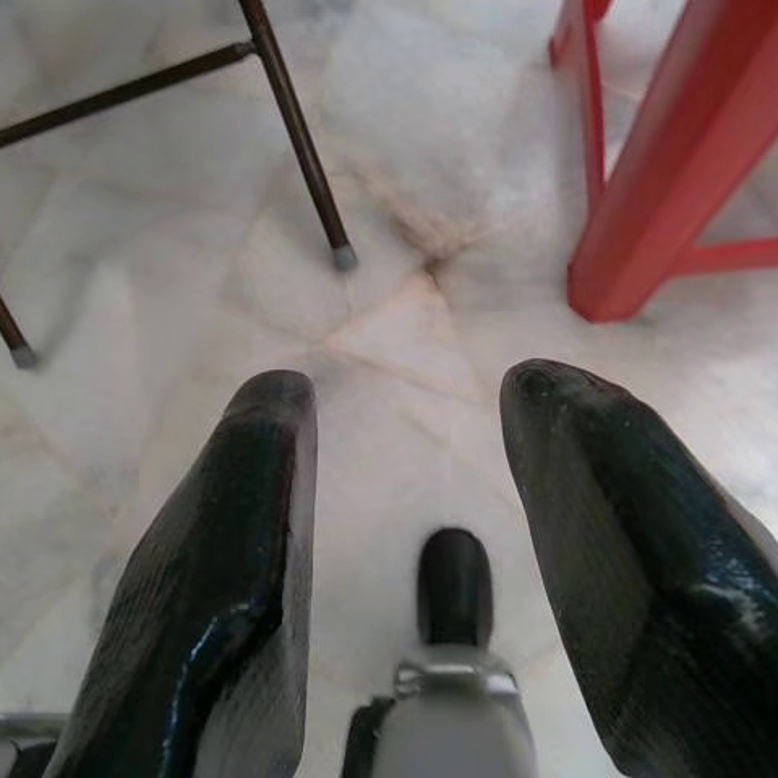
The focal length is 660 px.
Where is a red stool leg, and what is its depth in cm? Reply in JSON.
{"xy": [741, 64], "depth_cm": 34.2}
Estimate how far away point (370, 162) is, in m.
0.759
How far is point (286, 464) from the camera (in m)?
0.068
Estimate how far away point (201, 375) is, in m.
0.760
